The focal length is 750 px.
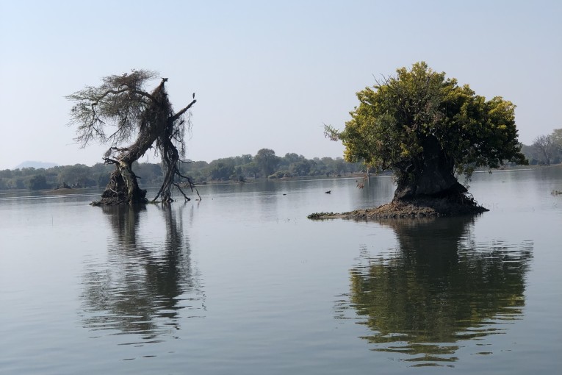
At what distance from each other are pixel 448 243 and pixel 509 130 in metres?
16.1

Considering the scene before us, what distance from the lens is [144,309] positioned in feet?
62.1

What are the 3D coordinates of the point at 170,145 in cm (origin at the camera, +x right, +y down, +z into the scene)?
(-1145, -431, 7769)

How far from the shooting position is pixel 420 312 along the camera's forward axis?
16844 millimetres

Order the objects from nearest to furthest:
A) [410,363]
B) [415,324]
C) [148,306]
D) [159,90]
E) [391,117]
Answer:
[410,363]
[415,324]
[148,306]
[391,117]
[159,90]

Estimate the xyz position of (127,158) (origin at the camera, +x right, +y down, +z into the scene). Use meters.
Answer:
(-15.83, -2.99, 77.06)

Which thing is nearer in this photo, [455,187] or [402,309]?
[402,309]

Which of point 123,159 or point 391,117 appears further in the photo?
point 123,159

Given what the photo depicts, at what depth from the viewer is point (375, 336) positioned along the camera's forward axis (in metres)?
14.9

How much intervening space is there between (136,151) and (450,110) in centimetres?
4138

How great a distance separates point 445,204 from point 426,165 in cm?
250

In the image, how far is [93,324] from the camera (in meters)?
17.5

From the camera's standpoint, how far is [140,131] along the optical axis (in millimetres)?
75125

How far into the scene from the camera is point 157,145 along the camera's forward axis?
76938 millimetres

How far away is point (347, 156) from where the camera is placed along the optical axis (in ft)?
148

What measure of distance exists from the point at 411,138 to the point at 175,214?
24.6 metres

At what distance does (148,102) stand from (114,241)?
1528 inches

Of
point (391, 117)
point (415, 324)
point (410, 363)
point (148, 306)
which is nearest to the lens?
point (410, 363)

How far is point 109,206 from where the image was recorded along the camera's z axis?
76.9m

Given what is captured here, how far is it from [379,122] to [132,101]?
37519 mm

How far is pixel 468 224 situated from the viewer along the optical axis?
37.4 meters

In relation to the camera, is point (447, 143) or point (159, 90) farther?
point (159, 90)

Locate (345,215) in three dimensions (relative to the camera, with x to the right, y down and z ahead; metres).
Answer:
(4.03, 1.72, 46.59)
